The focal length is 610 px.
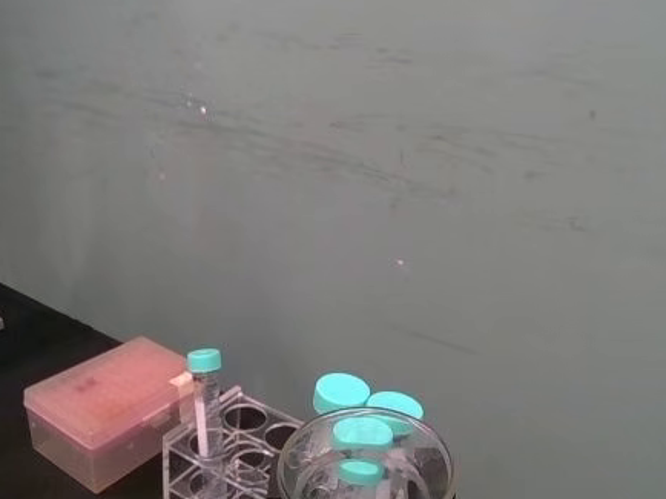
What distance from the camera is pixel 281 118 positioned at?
2.572 ft

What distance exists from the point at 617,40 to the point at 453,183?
0.698 ft

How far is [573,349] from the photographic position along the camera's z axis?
26.40 inches

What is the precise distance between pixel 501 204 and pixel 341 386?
366 millimetres

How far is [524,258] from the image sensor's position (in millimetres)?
670

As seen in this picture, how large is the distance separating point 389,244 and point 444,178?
11.2 centimetres

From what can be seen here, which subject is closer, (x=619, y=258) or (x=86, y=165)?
(x=619, y=258)

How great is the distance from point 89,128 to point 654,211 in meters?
0.829

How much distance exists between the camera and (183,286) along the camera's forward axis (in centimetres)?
97.6

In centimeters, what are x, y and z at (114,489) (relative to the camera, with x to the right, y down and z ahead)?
(-16.2, 17.7, 43.8)

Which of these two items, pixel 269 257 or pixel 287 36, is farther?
pixel 269 257

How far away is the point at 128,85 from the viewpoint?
909mm

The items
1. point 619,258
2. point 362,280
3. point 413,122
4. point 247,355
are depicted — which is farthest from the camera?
point 247,355

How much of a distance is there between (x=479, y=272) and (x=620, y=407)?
0.686 feet

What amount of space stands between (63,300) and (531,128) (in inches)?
37.08

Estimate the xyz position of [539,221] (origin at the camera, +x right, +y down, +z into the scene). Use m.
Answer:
(0.219, -0.029, 0.650)

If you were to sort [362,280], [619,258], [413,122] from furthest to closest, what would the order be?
[362,280], [413,122], [619,258]

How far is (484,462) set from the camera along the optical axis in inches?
30.36

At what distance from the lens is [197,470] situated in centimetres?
42.0

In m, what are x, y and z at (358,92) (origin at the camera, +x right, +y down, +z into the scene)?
(0.030, -0.185, 0.716)

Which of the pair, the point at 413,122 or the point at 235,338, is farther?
the point at 235,338

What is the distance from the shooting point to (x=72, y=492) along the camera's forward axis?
431 millimetres

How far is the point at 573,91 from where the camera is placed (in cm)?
59.8
